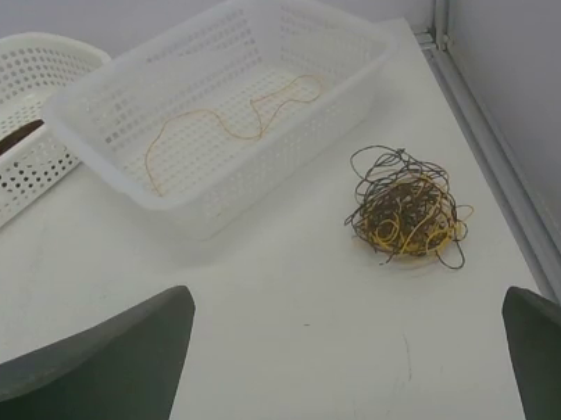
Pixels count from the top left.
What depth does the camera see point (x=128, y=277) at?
23.5 inches.

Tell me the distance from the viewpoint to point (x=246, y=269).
It's 22.7 inches away.

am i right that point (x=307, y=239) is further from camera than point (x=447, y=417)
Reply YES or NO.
YES

